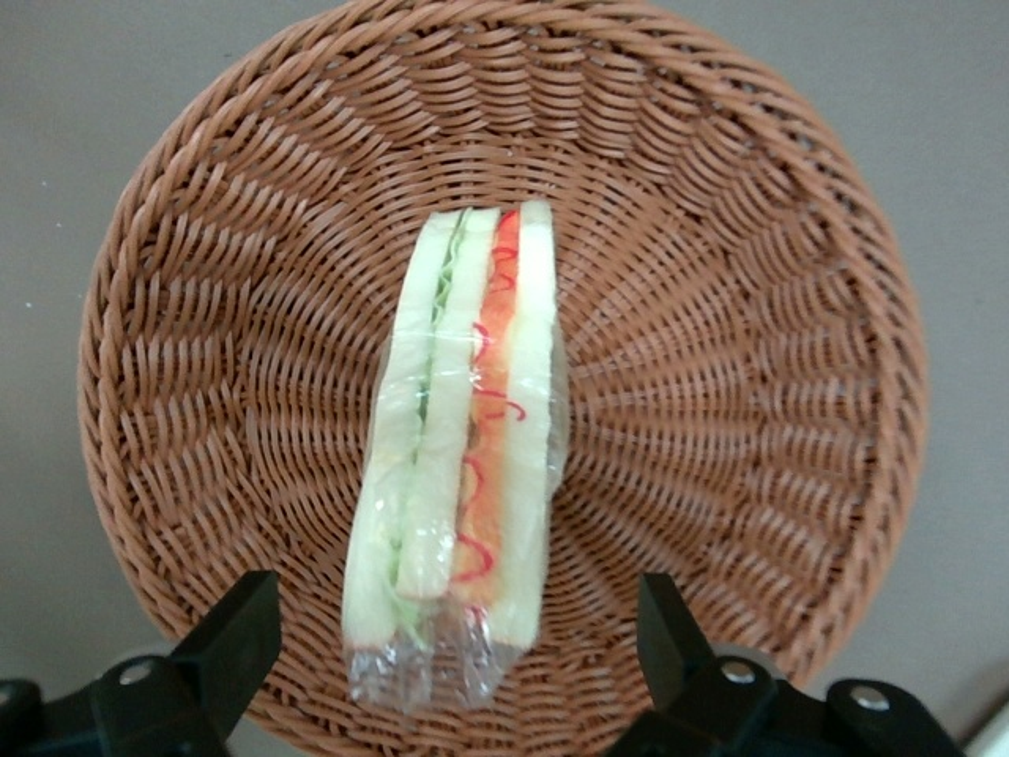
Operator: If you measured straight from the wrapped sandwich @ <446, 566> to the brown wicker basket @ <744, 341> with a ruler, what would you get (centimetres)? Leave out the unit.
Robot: 16.0
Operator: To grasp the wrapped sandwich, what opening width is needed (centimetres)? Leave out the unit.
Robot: 5.2
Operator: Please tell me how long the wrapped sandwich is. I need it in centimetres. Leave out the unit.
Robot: 14.9
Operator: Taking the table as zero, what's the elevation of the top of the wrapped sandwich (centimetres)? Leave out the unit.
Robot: 13.6
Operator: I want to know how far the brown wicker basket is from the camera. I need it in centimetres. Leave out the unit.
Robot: 24.4
